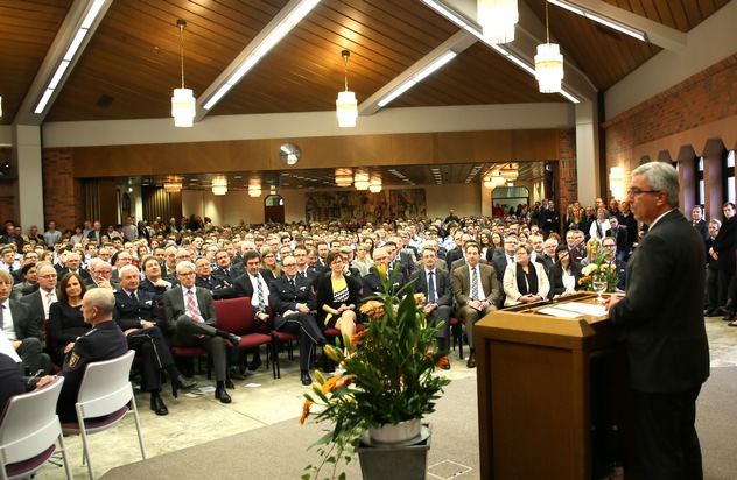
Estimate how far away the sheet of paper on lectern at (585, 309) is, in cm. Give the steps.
Opposite edges: (556, 306), (607, 312)
Real size ≈ 21.6 cm
Size in the image = √((607 - 556)² + (312 - 306)²) = 51 px
Focal length ≈ 720 px
Depth = focal length · real size / size in the image = 720 · 21.6 / 51 = 304.9 cm
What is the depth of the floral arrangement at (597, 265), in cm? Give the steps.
Opposite edges: (606, 238), (606, 292)
Real size ≈ 25.8 cm
Size in the image = 292 - 238 = 54 px
Depth = focal length · real size / size in the image = 720 · 25.8 / 54 = 344.0 cm
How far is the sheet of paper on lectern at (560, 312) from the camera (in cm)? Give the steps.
Opposite edges: (540, 308), (578, 317)
Real size ≈ 15.7 cm
Size in the image = √((578 - 540)² + (317 - 308)²) = 39 px
Depth = focal length · real size / size in the image = 720 · 15.7 / 39 = 289.8 cm
